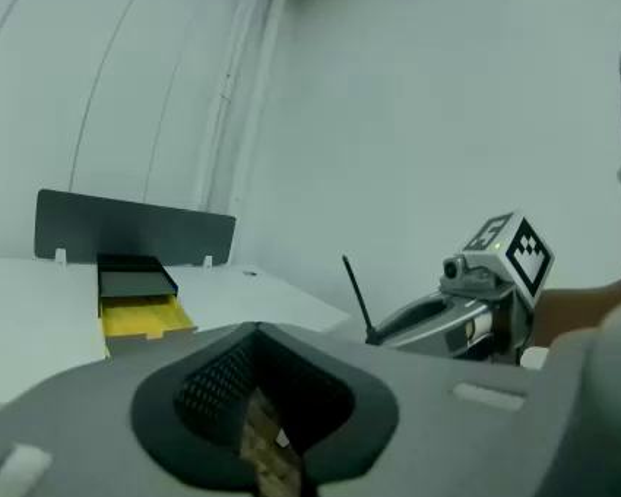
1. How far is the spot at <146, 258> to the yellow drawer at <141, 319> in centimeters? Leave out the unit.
26.8
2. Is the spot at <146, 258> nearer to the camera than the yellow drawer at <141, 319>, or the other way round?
yellow drawer at <141, 319>
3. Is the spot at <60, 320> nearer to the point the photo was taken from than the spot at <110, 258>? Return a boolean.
True
